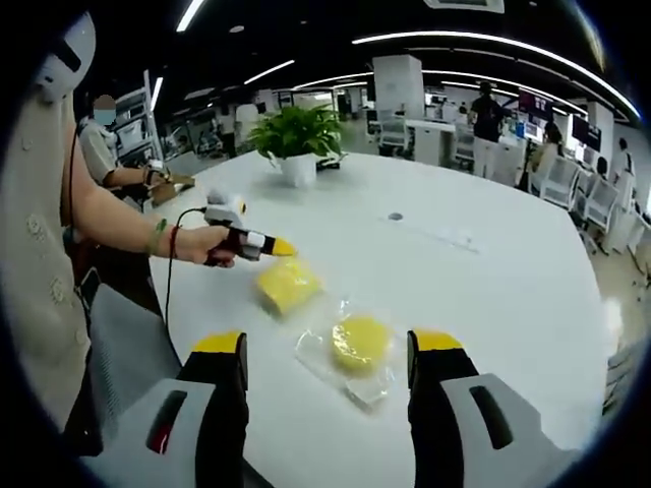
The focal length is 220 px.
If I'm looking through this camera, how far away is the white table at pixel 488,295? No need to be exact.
31 centimeters

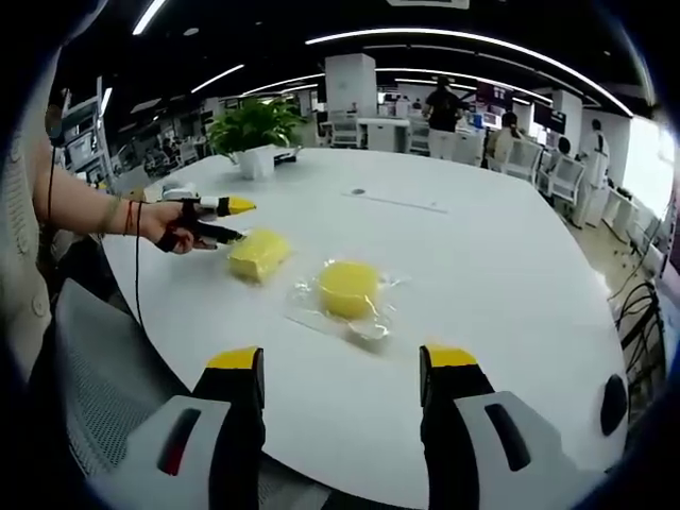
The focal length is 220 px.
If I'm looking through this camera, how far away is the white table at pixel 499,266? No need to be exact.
35 centimeters

